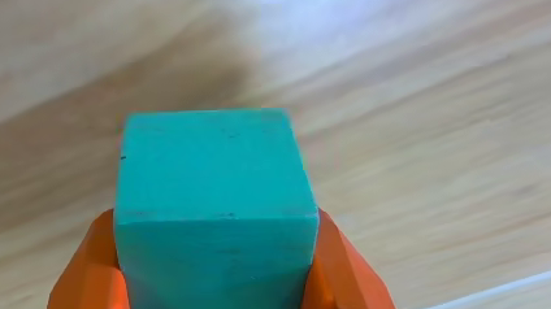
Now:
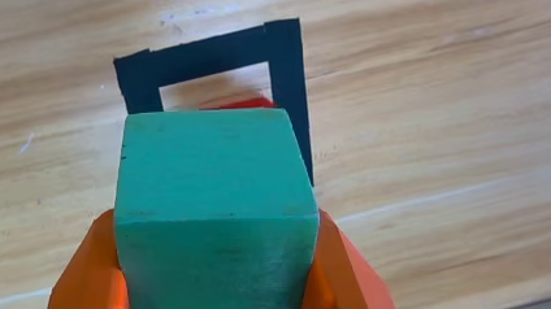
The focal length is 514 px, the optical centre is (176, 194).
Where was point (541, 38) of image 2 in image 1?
out of view
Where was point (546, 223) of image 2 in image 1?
out of view
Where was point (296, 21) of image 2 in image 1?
out of view
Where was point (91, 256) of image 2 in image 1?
on the gripper
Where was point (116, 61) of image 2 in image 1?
out of view
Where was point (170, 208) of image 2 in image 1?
moved
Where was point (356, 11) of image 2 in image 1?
out of view
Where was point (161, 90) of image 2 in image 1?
out of view
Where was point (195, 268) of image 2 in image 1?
moved
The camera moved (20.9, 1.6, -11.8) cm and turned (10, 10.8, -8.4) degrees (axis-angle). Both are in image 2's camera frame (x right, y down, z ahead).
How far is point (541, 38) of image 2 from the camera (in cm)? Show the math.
Same point in image 1: out of view, so can't triangulate
Depth ≈ 29.7 cm
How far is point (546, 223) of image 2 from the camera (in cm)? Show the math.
Same point in image 1: out of view, so can't triangulate
Depth ≈ 35.5 cm
